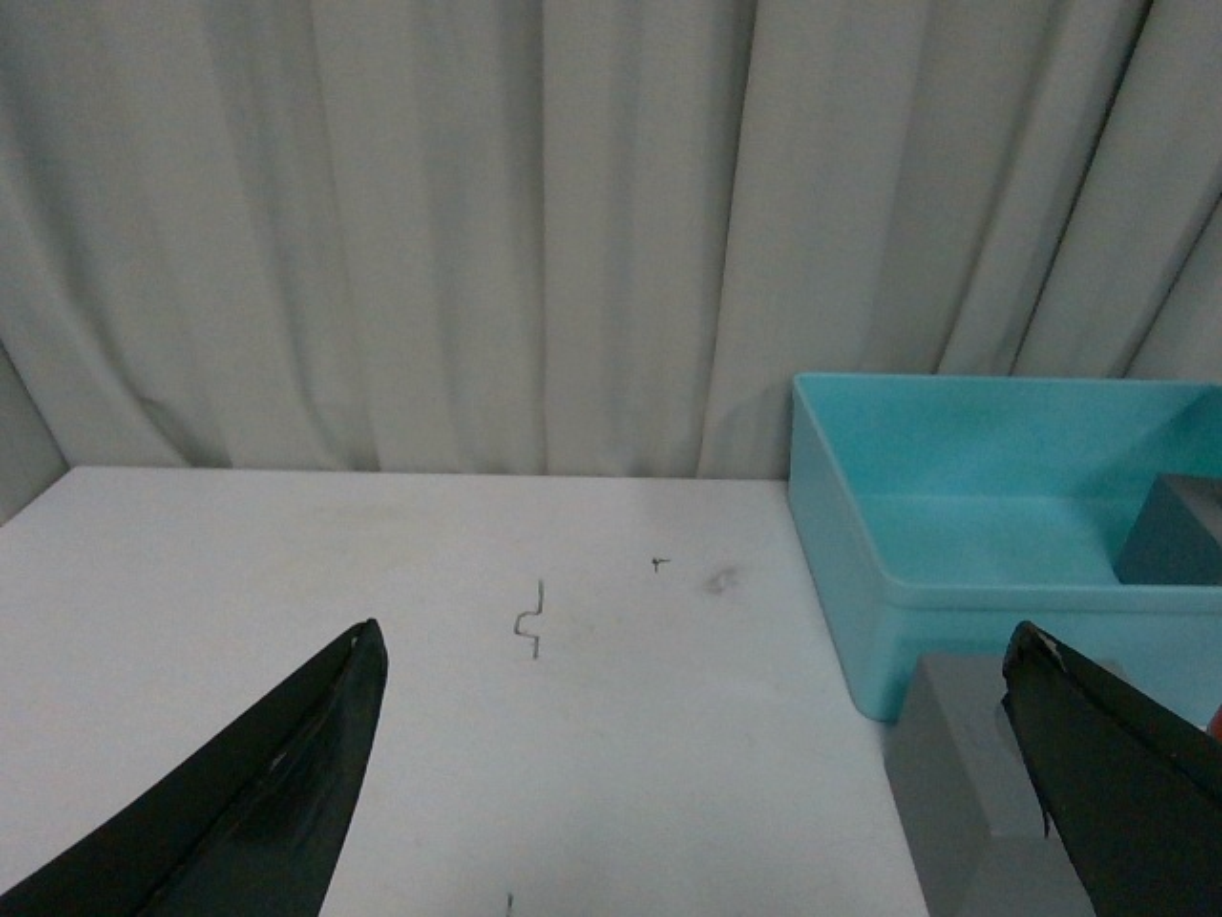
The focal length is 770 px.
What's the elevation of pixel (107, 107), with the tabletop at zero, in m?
roughly 0.271 m
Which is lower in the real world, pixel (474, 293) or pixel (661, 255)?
pixel (474, 293)
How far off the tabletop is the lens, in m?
roughly 0.330 m
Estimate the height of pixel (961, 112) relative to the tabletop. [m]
roughly 0.273 m
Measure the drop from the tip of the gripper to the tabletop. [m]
roughly 0.258 m
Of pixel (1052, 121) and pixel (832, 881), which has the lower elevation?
pixel (832, 881)
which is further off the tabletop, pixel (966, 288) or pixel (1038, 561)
pixel (966, 288)
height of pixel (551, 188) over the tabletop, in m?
roughly 0.228 m
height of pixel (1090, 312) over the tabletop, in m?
roughly 0.148 m
